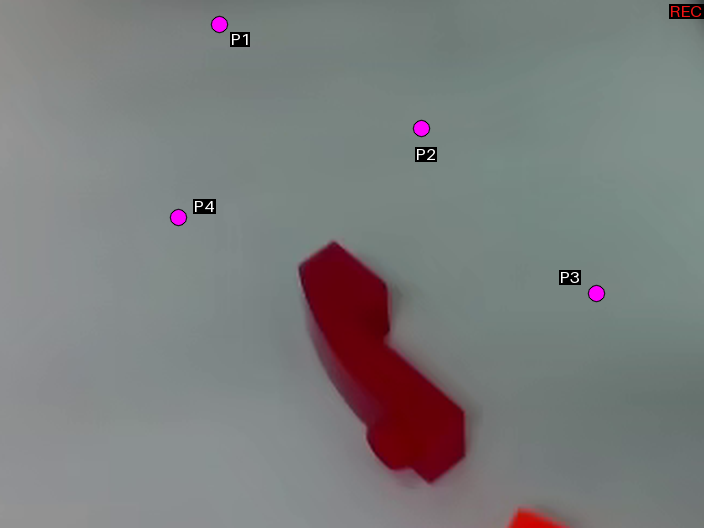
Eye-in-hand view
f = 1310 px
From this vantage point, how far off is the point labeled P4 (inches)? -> 11.0 inches
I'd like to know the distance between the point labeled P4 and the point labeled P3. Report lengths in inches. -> 3.5 inches
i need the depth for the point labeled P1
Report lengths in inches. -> 12.6 inches
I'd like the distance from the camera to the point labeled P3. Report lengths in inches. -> 10.2 inches
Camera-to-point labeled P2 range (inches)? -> 11.5 inches
